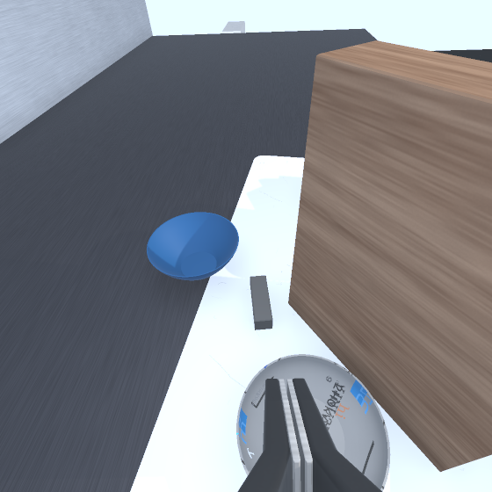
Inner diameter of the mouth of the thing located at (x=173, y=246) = 0.093 metres
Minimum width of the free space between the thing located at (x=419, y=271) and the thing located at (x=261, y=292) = 0.019 metres
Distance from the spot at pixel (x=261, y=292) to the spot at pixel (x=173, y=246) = 0.117 metres
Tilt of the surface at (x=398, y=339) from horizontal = 90°
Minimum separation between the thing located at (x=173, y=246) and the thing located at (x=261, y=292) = 0.026 metres
